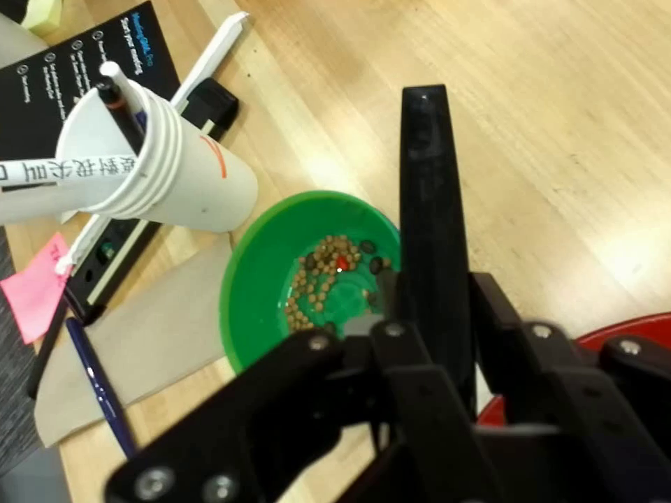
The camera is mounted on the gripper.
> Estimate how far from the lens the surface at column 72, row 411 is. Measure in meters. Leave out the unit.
0.415
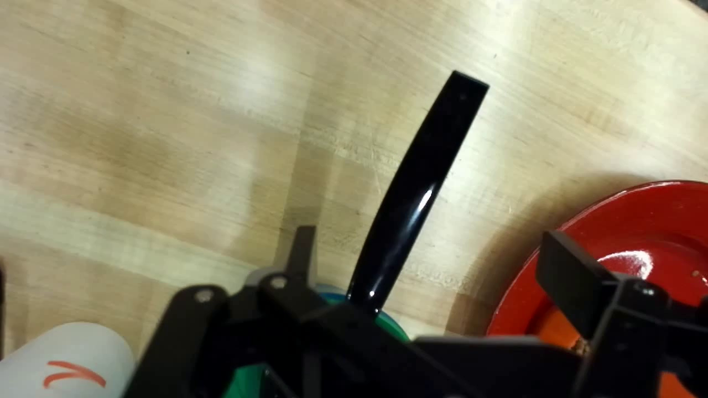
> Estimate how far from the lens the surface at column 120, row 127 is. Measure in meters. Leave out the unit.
0.212
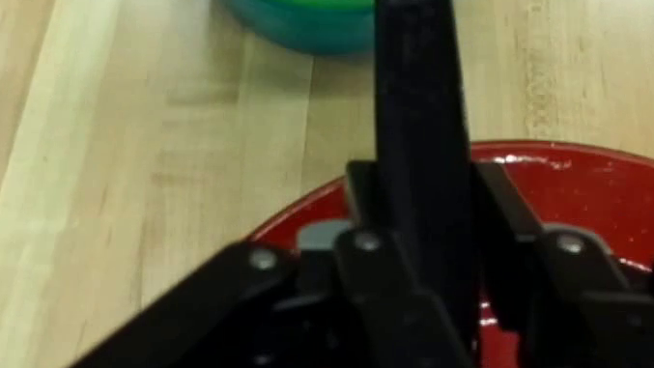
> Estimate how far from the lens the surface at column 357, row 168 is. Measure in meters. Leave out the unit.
0.164
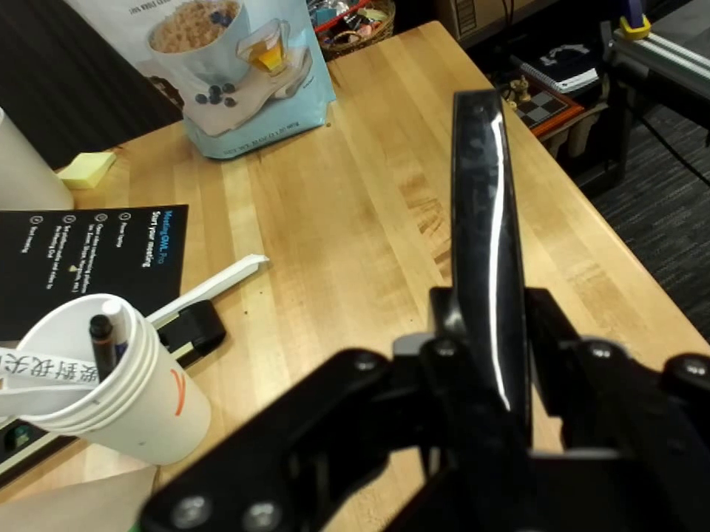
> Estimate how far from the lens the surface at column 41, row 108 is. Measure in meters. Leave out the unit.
0.847
